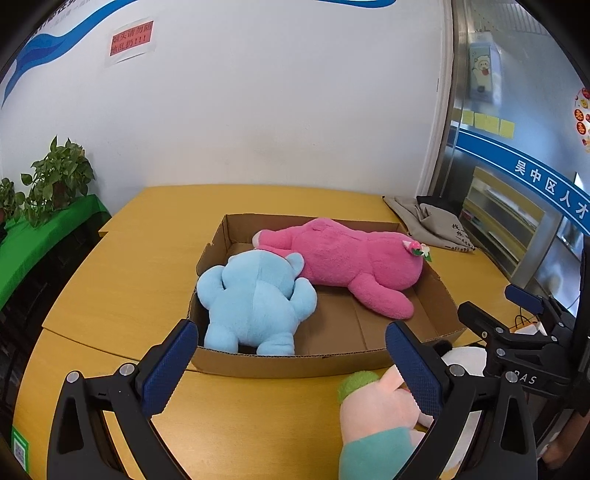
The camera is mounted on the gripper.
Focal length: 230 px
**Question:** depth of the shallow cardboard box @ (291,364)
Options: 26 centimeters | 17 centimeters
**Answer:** 26 centimeters

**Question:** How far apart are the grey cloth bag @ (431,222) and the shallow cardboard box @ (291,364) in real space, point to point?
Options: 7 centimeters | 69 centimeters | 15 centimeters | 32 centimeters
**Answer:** 69 centimeters

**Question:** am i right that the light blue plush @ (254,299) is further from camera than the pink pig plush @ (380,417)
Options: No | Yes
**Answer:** Yes

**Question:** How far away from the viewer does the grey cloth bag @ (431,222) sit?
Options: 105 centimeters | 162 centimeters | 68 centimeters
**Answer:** 68 centimeters

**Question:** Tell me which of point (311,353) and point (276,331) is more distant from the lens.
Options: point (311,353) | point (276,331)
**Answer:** point (311,353)

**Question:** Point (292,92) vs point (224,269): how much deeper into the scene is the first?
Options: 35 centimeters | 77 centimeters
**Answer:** 35 centimeters

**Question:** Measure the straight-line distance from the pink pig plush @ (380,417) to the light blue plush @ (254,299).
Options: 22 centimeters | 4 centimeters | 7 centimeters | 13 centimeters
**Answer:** 22 centimeters

